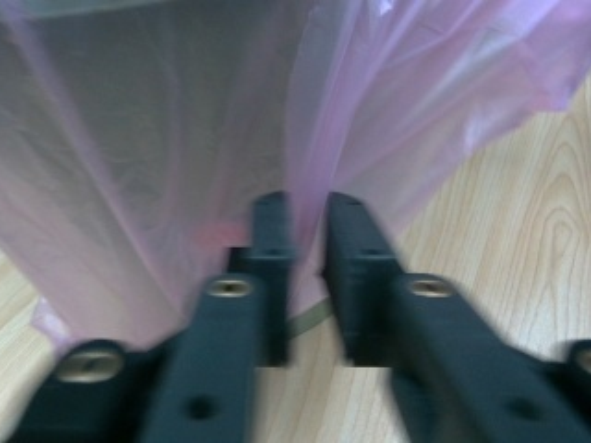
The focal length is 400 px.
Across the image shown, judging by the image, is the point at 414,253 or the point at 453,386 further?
the point at 414,253

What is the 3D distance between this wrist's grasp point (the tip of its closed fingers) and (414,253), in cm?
17.1

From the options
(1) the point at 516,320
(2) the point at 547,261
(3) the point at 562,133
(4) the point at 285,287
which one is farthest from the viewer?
(3) the point at 562,133

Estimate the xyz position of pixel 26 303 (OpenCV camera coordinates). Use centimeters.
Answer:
(-17.7, 5.4, 25.3)

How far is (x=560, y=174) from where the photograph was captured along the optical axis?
309 mm

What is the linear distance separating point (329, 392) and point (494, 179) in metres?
0.204

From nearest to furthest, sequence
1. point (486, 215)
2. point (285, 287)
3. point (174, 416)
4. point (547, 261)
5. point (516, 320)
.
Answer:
point (174, 416)
point (285, 287)
point (516, 320)
point (547, 261)
point (486, 215)

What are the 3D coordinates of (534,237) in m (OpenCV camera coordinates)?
(0.156, 0.010, 0.270)

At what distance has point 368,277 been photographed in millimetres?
81

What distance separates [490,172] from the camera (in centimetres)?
31.5

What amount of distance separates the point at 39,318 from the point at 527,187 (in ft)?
1.133

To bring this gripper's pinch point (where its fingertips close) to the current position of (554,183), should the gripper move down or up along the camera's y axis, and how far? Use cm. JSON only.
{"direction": "up", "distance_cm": 3.0}

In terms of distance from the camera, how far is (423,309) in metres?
0.068

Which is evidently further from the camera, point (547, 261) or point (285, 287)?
point (547, 261)

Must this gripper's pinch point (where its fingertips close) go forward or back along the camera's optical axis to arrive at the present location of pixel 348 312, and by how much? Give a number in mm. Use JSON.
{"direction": "back", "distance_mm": 30}

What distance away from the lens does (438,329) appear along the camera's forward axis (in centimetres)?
6.3

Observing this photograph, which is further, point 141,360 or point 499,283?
point 499,283

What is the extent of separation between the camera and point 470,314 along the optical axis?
6.7cm

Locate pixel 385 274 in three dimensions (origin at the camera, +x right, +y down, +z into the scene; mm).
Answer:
(18, 10, 81)

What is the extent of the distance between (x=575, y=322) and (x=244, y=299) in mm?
231

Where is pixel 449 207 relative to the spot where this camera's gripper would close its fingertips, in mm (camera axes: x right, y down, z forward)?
(106, -12, 180)

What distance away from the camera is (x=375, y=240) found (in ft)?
0.290

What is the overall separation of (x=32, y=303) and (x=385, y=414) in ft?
0.747

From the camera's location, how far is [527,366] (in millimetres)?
56

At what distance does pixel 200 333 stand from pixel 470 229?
25.4 cm

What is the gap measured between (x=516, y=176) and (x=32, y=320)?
35.1 cm

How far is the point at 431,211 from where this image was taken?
0.952ft
